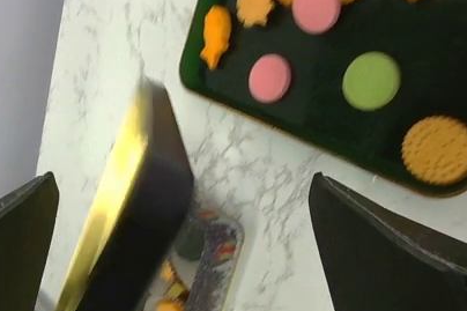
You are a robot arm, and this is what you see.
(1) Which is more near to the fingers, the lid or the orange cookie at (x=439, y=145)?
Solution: the lid
